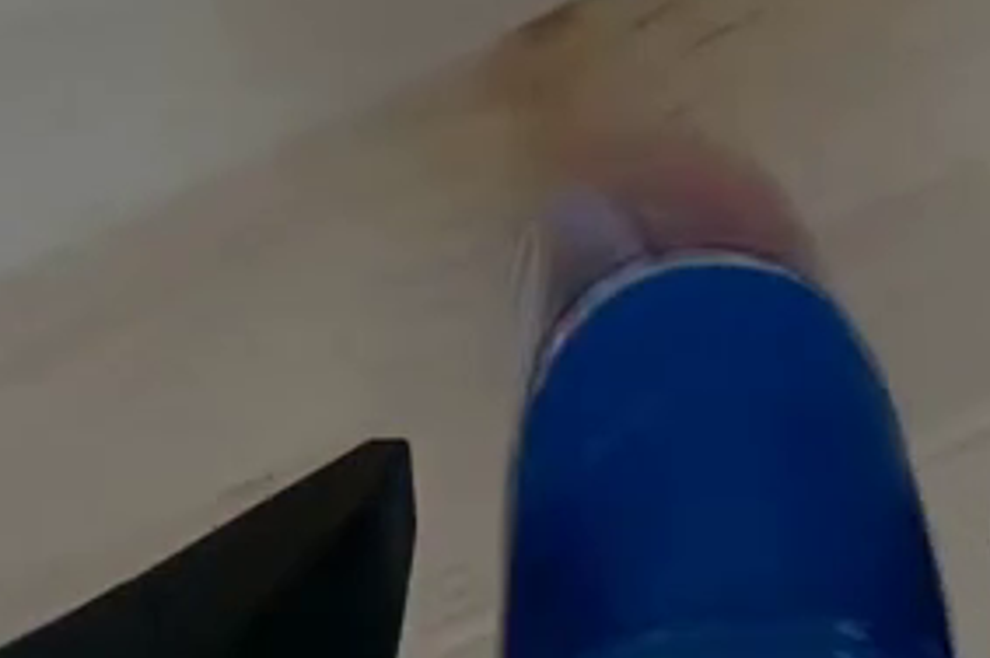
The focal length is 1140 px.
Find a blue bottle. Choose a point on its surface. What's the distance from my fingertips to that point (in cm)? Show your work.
Where the fingertips would meet: at (721, 500), depth ≈ 11.0 cm
Blue bottle: at (729, 635), depth ≈ 9.3 cm
Ahead = object depth − fingertip depth = 9.3 − 11.0 = -1.7 cm
Right of the fingertips ≈ -0.1 cm
Down from the fingertips ≈ 0.8 cm
Total distance = √(ahead² + right² + down²) = √((-1.7)² + (-0.1)² + 0.8²) = 1.9 cm
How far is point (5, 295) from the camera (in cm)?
17.7
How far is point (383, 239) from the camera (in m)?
0.176
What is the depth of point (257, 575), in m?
0.074
